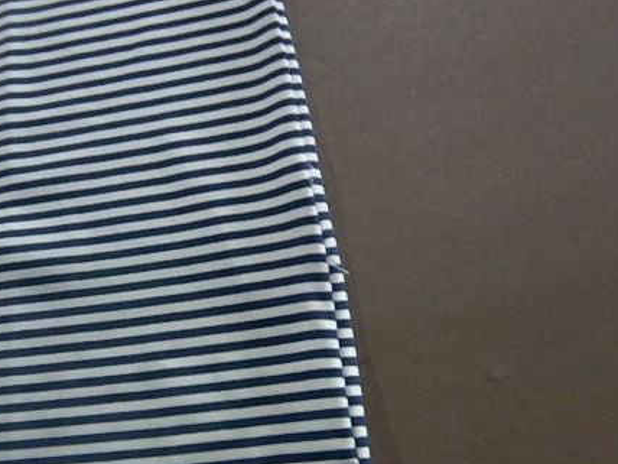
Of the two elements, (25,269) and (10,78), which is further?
(10,78)

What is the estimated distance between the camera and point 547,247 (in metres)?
0.220

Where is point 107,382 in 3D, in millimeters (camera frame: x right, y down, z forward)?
(-68, 51, 221)

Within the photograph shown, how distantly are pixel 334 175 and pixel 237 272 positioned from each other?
48 mm

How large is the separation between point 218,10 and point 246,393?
0.478 ft

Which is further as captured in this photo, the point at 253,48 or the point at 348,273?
the point at 253,48

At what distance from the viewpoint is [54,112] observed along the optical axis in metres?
0.257

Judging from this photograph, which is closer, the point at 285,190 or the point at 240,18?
the point at 285,190

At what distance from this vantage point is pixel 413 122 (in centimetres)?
23.8

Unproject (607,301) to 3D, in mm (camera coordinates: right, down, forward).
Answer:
(94, 22, 214)

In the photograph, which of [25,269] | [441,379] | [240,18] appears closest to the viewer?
[441,379]

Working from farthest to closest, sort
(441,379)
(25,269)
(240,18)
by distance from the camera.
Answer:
(240,18)
(25,269)
(441,379)

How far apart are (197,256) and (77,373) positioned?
0.188ft

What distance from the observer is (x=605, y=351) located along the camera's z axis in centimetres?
20.9

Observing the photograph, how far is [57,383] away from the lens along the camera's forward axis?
22.3cm

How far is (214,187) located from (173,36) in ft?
0.216

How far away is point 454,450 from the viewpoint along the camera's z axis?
0.206 metres

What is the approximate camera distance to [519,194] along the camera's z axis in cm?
22.7

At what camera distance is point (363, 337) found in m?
0.219

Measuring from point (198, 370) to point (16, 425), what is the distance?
0.066 metres

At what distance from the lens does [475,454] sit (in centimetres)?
20.5

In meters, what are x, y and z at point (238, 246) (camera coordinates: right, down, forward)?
(-0.024, 0.005, 0.229)

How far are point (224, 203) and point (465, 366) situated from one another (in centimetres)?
9.8
